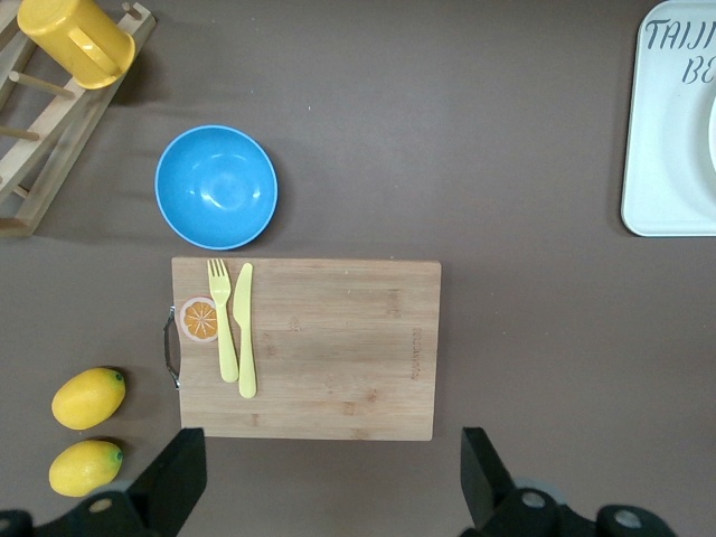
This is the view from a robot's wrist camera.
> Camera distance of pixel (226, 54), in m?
0.50
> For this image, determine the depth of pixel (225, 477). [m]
0.58
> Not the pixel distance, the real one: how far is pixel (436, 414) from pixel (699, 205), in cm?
42
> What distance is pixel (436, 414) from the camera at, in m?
0.57
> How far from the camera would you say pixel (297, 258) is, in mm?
539
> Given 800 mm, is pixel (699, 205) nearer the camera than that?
Yes
